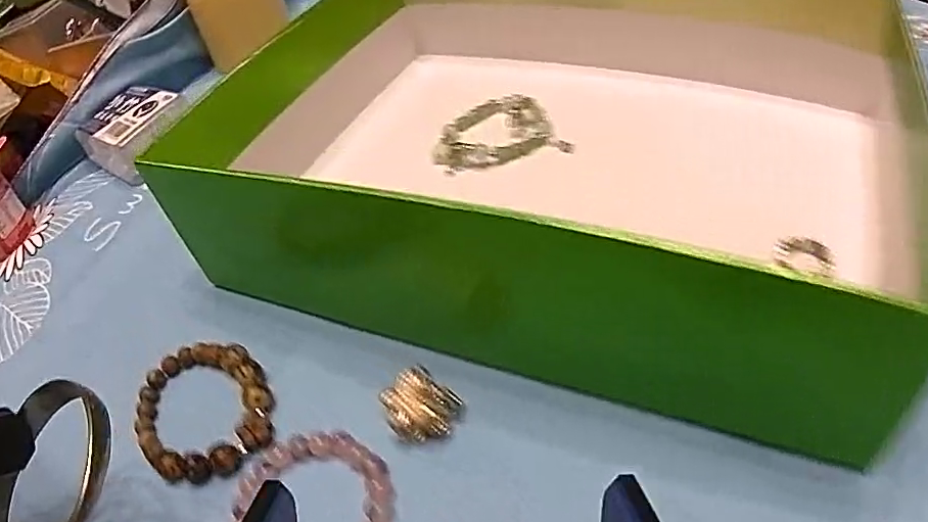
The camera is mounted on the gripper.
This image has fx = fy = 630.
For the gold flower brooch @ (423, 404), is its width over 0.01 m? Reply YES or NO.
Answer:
YES
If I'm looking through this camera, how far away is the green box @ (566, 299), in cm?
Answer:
16.3 cm.
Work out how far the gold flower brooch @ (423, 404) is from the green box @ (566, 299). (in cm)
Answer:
5.9 cm or so.
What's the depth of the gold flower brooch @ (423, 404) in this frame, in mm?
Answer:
Roughly 195 mm.
